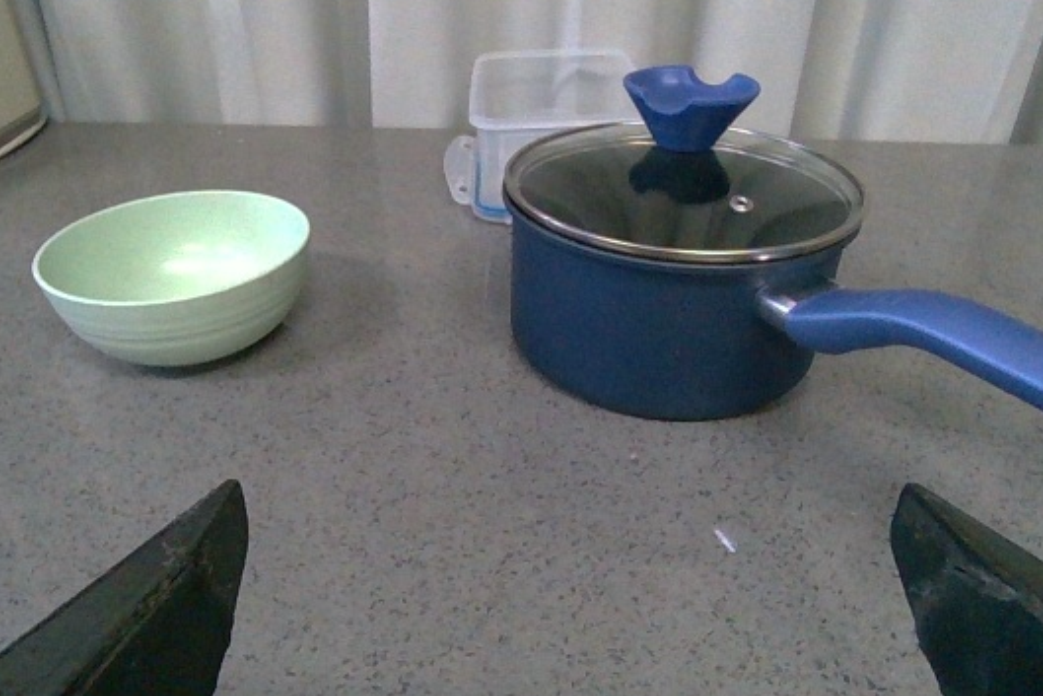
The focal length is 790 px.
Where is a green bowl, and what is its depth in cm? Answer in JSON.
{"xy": [176, 278], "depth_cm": 45.5}
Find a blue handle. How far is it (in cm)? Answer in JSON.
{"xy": [1038, 367], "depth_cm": 23.4}
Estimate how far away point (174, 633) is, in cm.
8.0
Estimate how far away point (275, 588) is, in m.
0.281
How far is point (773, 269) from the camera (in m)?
0.315
